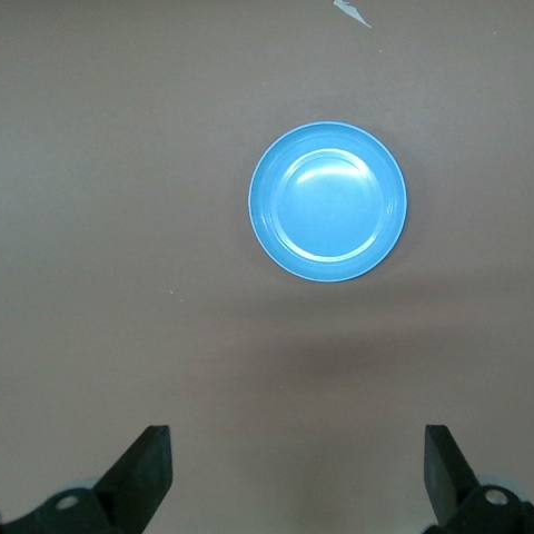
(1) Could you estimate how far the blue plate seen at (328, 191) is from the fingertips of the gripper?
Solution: 41.9 cm
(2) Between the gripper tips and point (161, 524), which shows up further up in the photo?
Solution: the gripper tips
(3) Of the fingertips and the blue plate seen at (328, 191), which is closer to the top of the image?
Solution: the blue plate seen at (328, 191)
